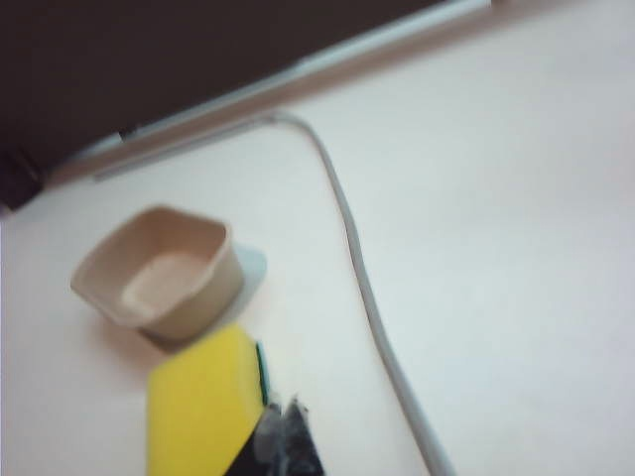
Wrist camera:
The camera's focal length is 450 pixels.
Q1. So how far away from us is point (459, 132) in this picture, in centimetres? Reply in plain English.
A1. Roughly 38.5 centimetres from the viewpoint.

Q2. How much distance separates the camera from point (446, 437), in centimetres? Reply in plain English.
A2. Depth: 21.3 centimetres.

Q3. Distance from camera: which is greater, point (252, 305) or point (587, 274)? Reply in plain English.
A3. I'd go with point (252, 305).

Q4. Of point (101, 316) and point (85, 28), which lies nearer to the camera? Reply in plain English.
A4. Should be point (101, 316).

